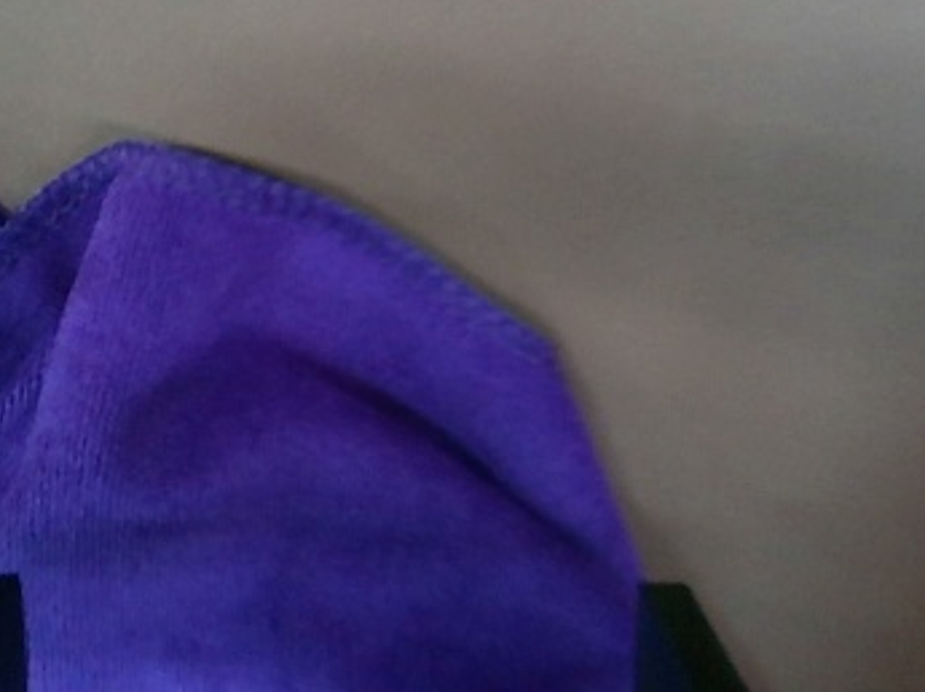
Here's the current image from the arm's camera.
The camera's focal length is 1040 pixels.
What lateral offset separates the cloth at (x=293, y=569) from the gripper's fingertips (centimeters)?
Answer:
0.9cm to the left
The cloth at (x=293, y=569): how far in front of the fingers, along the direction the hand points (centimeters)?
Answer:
1.8cm
